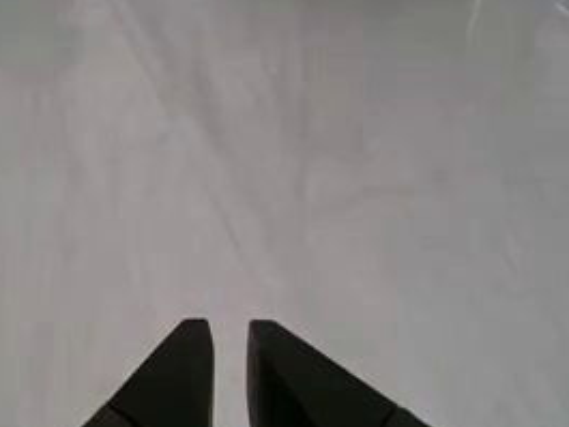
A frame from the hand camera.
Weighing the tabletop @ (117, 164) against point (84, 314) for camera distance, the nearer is point (84, 314).
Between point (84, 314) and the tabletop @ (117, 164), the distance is 0.059 m.
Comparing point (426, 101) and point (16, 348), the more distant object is point (426, 101).
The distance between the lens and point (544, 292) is 0.189 m.
